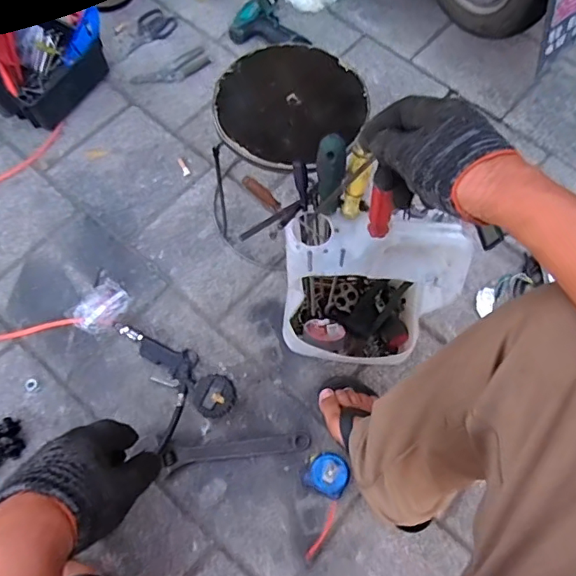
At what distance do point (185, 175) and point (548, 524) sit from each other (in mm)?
880

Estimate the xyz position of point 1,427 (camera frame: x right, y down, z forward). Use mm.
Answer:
(-467, 227, 815)

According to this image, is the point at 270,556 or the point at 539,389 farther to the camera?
the point at 270,556

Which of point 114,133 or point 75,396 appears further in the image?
point 114,133

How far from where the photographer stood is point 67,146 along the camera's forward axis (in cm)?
105.1

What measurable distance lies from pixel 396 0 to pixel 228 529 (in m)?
1.188

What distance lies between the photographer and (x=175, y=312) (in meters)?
0.927

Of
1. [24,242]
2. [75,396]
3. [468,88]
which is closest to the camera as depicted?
[75,396]

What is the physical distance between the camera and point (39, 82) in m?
1.086

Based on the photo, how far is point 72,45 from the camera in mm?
1048

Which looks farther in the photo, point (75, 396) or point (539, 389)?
point (75, 396)

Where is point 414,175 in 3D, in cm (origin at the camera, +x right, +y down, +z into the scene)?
(10.1, -8.9, 39.9)

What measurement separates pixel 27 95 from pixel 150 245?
1.400ft

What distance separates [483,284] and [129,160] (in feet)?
2.477

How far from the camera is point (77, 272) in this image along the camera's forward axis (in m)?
0.945

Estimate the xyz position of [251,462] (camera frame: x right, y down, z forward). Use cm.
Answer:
(-6.0, 28.9, 82.4)

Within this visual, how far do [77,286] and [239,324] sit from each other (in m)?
0.310

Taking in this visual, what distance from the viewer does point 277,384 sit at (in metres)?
0.878

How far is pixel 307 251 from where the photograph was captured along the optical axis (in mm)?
620

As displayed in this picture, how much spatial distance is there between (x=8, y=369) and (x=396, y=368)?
2.232 feet

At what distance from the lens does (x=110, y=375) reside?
87.8cm

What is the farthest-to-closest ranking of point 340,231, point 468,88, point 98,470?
1. point 468,88
2. point 340,231
3. point 98,470

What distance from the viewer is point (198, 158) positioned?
1.052 m
